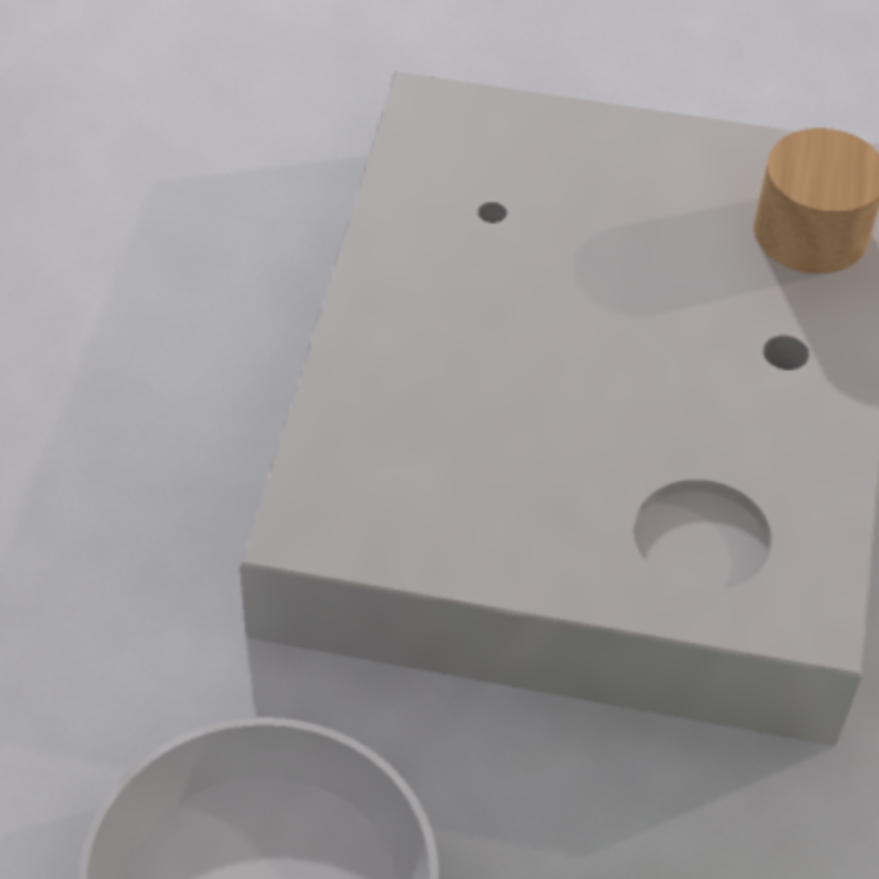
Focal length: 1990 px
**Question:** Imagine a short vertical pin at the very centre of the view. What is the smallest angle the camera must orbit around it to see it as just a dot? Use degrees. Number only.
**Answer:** 39

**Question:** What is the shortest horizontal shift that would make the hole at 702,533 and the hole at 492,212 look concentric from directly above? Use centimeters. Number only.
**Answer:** 8.0

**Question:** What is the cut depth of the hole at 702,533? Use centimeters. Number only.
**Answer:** 0.3

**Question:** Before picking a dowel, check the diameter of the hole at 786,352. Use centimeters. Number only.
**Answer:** 0.8

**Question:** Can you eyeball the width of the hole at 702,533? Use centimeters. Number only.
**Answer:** 2.2

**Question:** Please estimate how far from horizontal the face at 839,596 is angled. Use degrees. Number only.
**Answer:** 0

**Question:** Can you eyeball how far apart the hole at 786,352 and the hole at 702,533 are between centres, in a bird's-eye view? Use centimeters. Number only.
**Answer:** 4.3

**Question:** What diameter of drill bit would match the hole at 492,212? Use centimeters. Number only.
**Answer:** 0.5

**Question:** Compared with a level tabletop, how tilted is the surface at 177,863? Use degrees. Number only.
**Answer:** 0

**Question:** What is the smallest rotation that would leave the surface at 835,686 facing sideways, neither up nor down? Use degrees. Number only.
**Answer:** 0

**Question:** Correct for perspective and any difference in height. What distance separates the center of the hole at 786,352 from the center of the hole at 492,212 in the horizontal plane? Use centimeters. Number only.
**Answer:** 6.0

